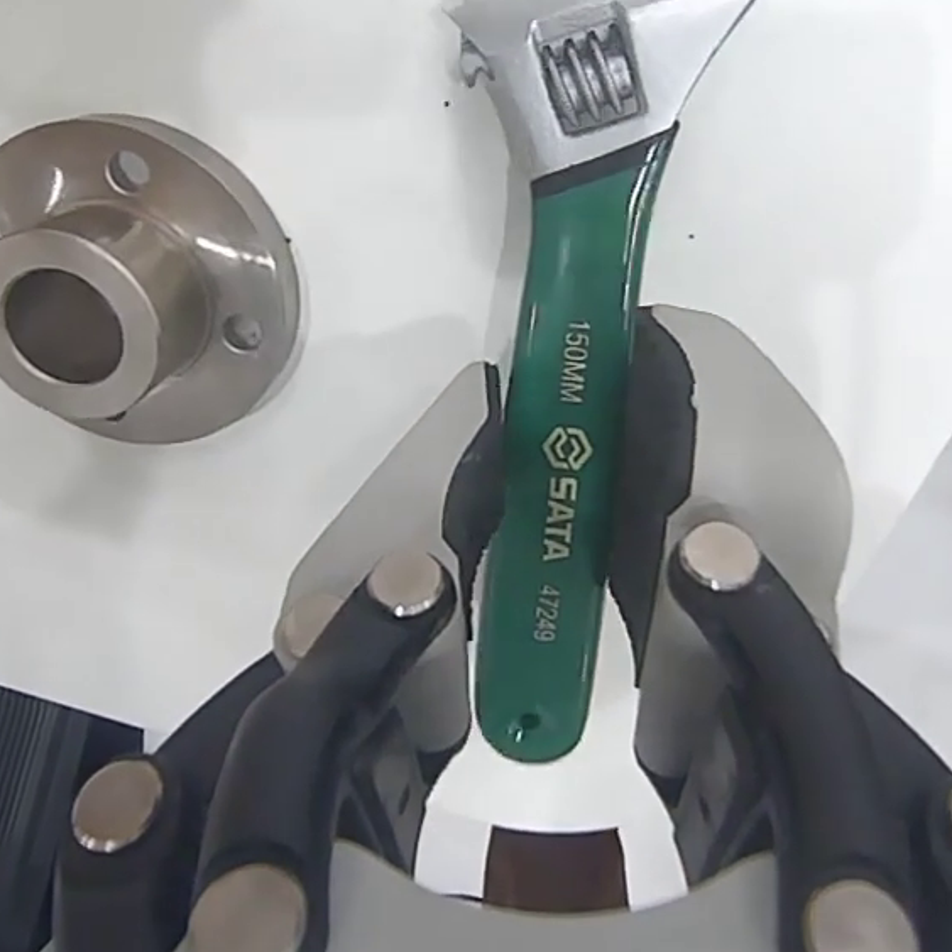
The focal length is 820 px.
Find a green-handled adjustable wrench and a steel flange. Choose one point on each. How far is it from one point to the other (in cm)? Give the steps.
Green-handled adjustable wrench: at (607, 60), depth ≈ 11.0 cm
Steel flange: at (125, 296), depth ≈ 11.9 cm
Difference across the image ≈ 7.7 cm
Depth difference = 11.9 - 11.0 = 0.9 cm
Straight-line distance = sqrt(difference across the image^2 + depth difference^2) = sqrt(7.7^2 + 0.9^2) = 7.8 cm
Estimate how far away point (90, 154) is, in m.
0.13
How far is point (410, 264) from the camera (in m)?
0.14
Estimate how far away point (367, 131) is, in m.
0.13
